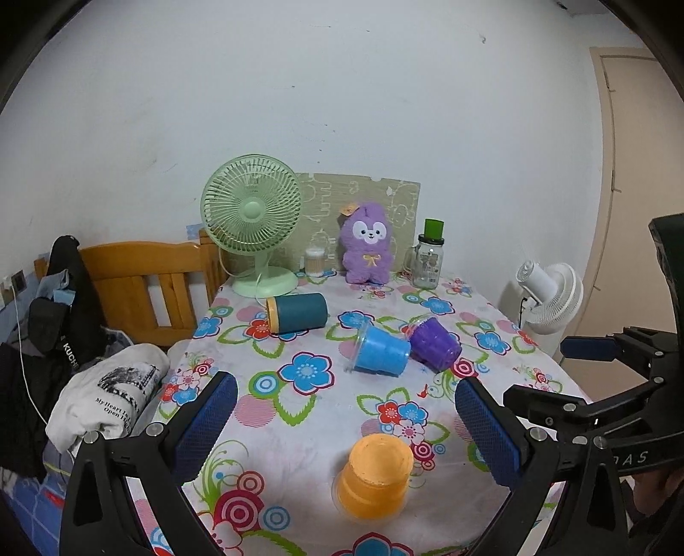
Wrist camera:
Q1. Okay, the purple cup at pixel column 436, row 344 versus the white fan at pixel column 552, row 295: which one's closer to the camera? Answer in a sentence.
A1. The nearer one is the purple cup.

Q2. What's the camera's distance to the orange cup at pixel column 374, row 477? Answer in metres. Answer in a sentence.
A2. Its depth is about 0.166 metres.

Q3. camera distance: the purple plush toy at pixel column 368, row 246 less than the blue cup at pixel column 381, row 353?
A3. No.

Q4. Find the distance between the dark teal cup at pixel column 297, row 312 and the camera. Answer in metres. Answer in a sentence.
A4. That's 0.467 metres.

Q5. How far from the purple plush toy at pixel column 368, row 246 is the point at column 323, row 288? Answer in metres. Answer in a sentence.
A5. It's about 0.160 metres.

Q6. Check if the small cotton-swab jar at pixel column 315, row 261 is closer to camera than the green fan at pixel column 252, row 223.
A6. No.

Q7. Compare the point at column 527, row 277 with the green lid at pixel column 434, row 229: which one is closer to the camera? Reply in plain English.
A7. The green lid at pixel column 434, row 229, by the look of it.

